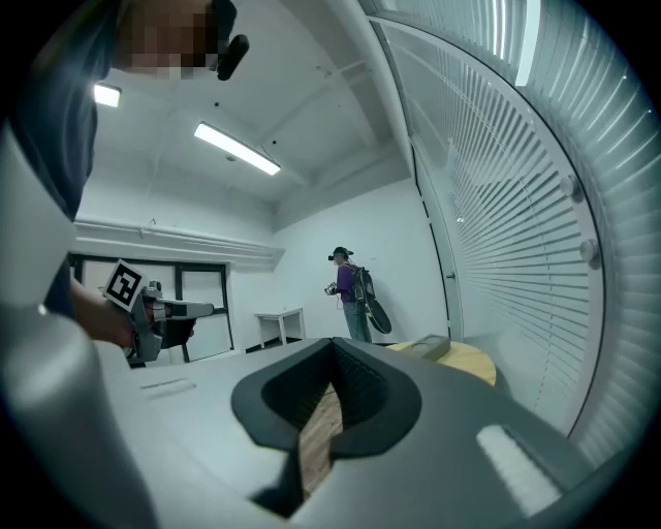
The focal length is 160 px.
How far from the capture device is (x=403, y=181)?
214.5 cm

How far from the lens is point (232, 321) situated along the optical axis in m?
2.563

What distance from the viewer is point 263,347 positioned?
9.116 ft

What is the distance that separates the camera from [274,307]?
3283 mm

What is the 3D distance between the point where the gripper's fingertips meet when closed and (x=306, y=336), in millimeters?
3189

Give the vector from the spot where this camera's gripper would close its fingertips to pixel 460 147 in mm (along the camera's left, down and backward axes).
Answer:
(-566, -558, -370)

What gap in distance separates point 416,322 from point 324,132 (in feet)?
10.630

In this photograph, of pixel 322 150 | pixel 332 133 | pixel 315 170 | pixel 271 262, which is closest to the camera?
pixel 332 133

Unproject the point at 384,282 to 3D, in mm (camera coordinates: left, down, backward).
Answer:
(-773, 311, -2259)

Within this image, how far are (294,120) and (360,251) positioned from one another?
2254 millimetres

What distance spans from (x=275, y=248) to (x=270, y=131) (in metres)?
2.127

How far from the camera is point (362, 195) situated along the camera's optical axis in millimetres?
2511

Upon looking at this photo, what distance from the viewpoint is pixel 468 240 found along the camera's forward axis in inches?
28.56

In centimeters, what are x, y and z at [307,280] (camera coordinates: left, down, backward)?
(50.0, 36.1, -296.9)

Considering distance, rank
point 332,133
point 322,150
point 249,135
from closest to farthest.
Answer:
point 249,135
point 332,133
point 322,150

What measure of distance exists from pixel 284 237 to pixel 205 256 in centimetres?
166.2

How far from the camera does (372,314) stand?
5.633 feet

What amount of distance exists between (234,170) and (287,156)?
1.022 m

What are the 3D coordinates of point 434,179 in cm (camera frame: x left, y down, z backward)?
(-81.0, -66.2, -103.4)

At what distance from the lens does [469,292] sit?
820mm

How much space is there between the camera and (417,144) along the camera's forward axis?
110.4 cm

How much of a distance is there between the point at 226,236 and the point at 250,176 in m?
1.254

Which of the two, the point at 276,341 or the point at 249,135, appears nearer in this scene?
the point at 249,135

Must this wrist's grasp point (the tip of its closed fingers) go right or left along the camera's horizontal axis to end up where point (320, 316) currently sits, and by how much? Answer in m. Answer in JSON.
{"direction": "left", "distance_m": 0.222}

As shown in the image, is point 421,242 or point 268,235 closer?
point 421,242

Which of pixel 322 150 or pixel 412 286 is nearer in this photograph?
pixel 412 286

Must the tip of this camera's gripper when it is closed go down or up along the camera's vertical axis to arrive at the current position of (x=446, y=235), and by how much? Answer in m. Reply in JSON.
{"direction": "up", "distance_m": 0.268}
